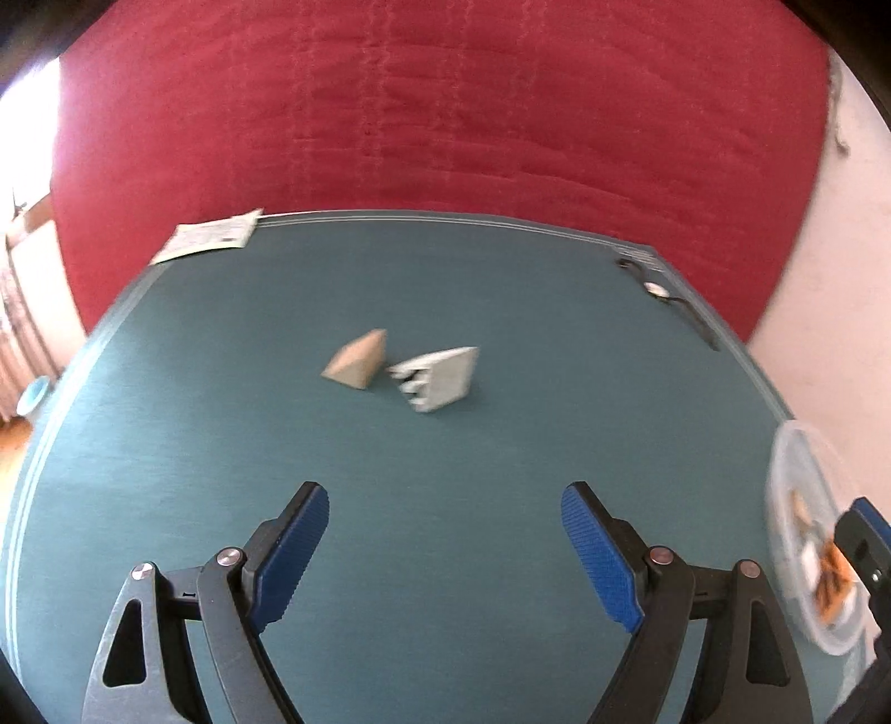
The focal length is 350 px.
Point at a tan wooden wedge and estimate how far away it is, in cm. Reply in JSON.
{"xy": [357, 361], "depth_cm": 19.1}
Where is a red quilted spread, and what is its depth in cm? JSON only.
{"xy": [446, 112], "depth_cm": 35.0}
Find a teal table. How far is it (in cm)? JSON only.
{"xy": [446, 461], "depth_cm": 18.1}
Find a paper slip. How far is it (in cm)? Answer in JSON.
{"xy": [215, 238], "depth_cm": 33.6}
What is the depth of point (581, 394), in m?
0.227
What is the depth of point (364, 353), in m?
0.194
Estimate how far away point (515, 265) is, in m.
0.348
